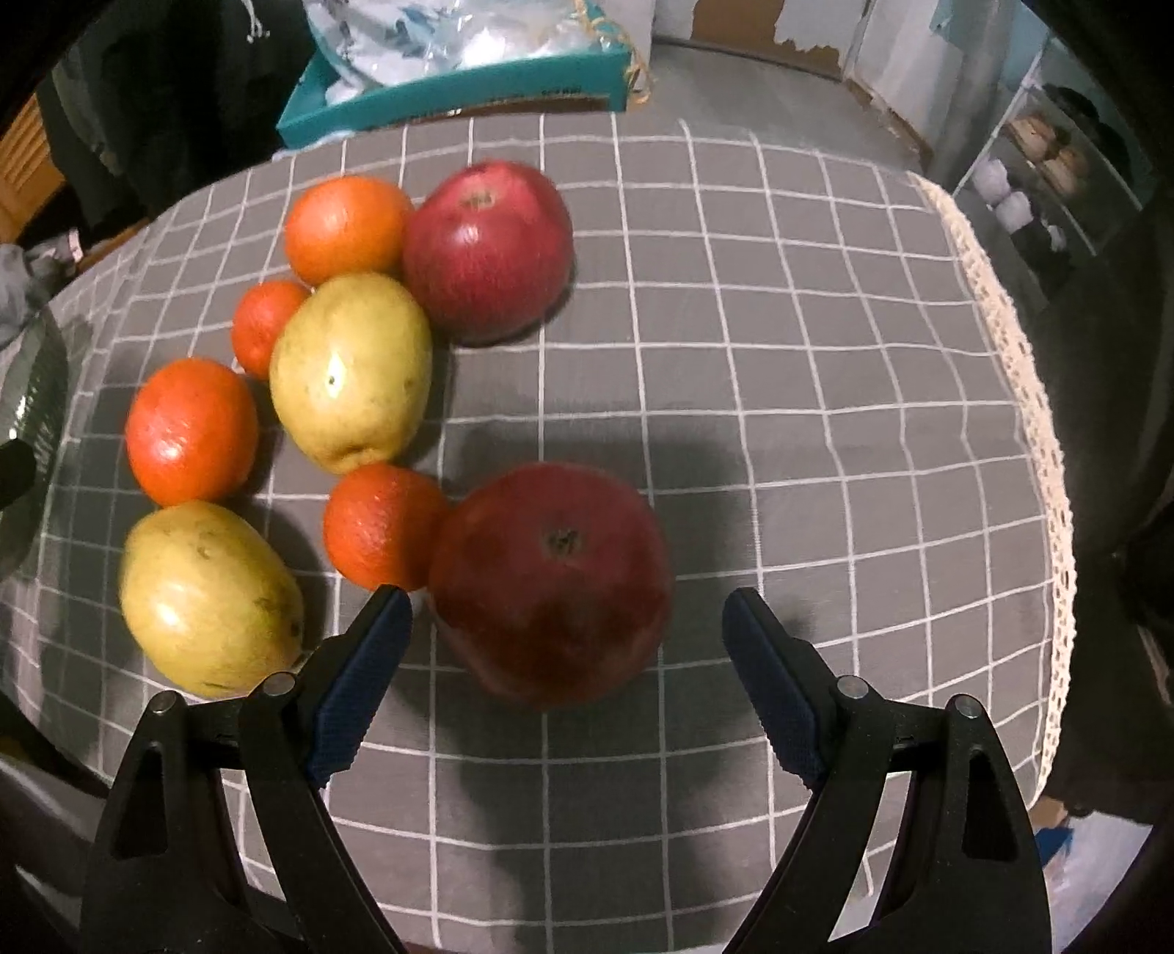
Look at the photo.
1. The red apple at <552, 577> width?
A: 4.8 in B: 2.4 in
B
2. Which of the red apple at <552, 577> and the yellow pear at <352, 356> is the camera farther from?
A: the yellow pear B: the red apple
A
3. Estimate the distance that separates the yellow pear at <352, 356> and the red apple at <552, 577>.
A: 6.1 in B: 1.2 in C: 3.5 in D: 2.1 in
C
